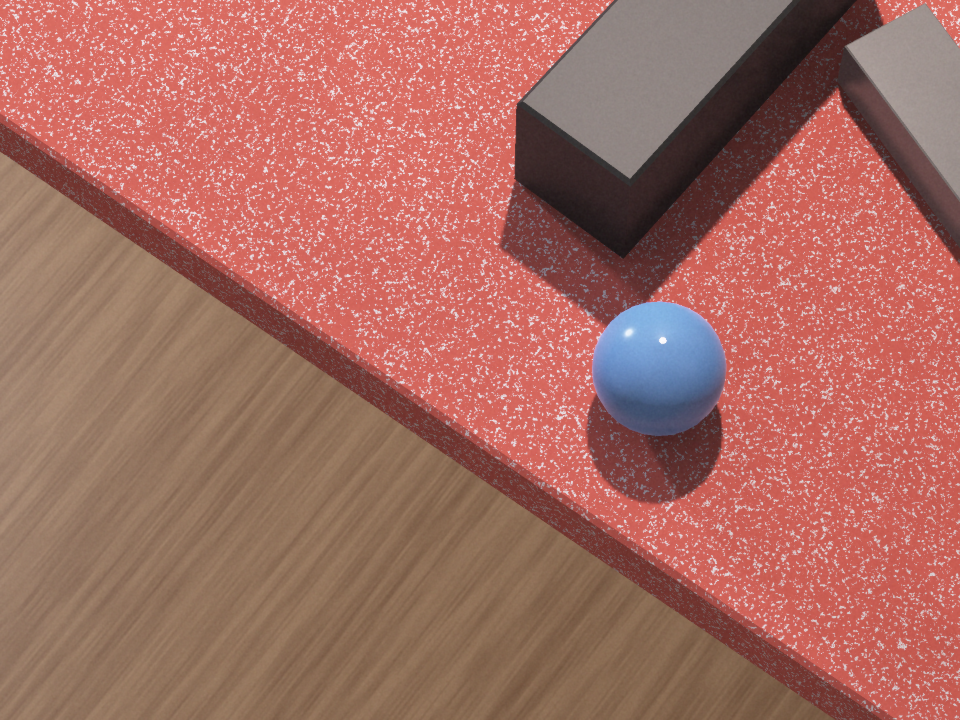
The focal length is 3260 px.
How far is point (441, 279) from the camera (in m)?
1.076
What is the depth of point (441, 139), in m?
1.097
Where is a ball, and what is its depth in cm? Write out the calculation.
Position in the image: (659, 368)
Opposite edges: (592, 369), (726, 369)
Apparent span = 726 - 592 = 134 px
True span ~ 4.2 cm
Depth = focal length * true span / apparent span = 3260 * 4.2 / 134 = 102.2 cm
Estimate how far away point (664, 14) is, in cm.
105.4
